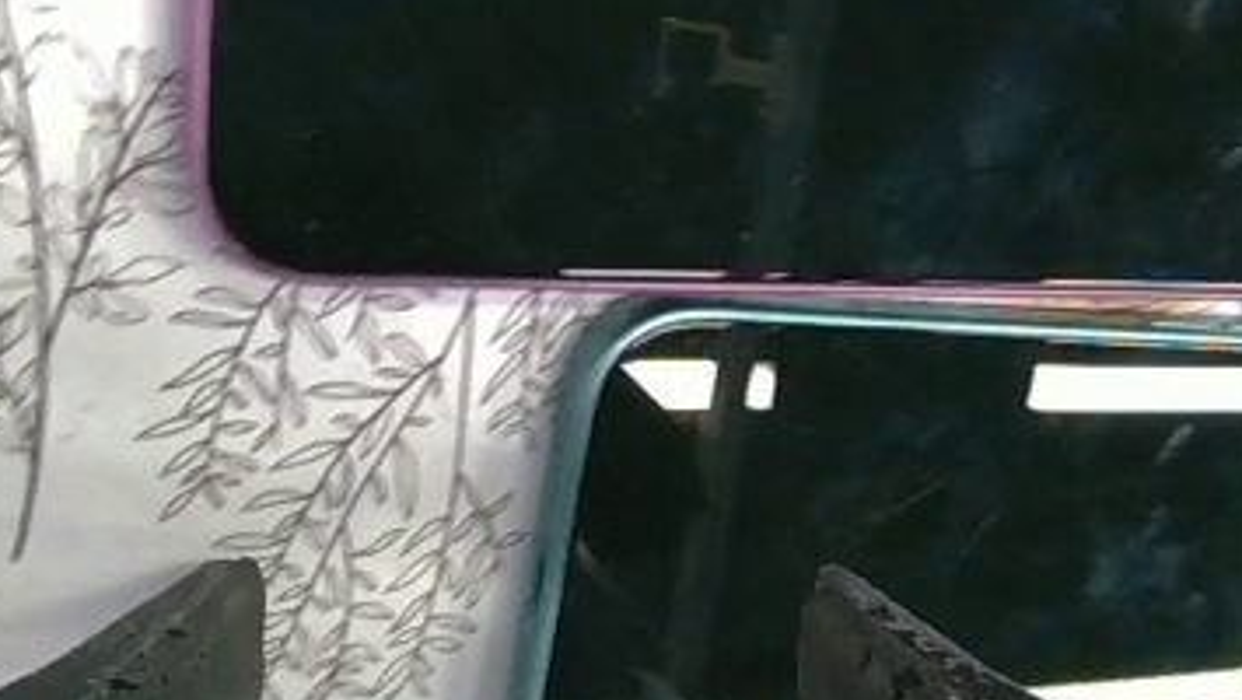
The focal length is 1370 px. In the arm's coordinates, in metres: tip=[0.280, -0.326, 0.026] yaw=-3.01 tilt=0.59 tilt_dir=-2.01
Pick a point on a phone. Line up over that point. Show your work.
Phone: at (1159, 523)
Spot straight below the gripper: (484, 544)
Offset right in the image ≈ 0.097 m
Offset up in the image ≈ -0.010 m
Image right, in the arm's axes = (cos(yaw), sin(yaw)) = (cos(-3.01), sin(-3.01)) = (-0.991, -0.131)
Image up, in the arm's axes = (-sin(yaw), cos(yaw)) = (0.131, -0.991)
Move = offset right × image right + offset up × image up = 0.097 × (-0.991, -0.131) + (-0.010) × (0.131, -0.991) = (-0.097, -0.003) m
Goal = tip + move = (0.280, -0.326) + (-0.097, -0.003) = (0.183, -0.329) m
Length of the move = √((-0.097)² + (-0.003)²) = 0.097 m
Lined up before moving (within 0.02 m)? 0.097 ≥ 0.02, so no
